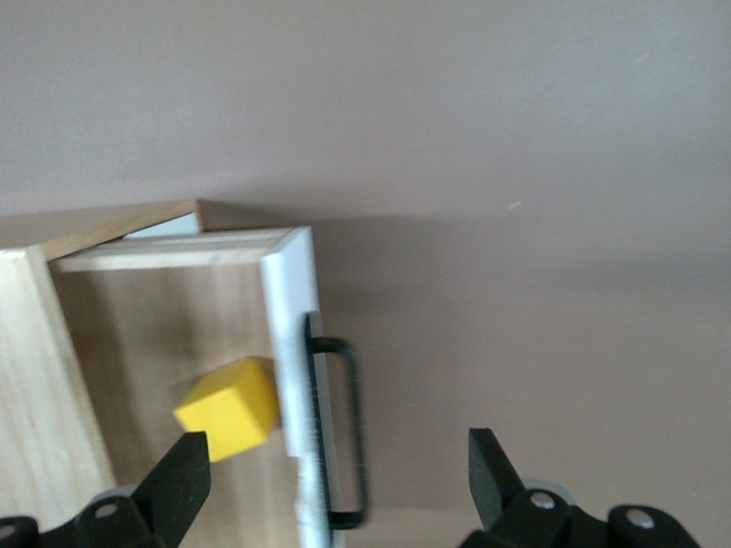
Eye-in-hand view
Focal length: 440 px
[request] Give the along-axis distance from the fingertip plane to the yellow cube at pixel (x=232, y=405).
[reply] 14.5 cm
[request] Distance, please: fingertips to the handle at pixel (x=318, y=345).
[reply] 13.5 cm
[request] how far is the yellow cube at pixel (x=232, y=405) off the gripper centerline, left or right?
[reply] 8.4 cm left
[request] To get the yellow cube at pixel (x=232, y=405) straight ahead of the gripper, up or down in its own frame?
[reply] down
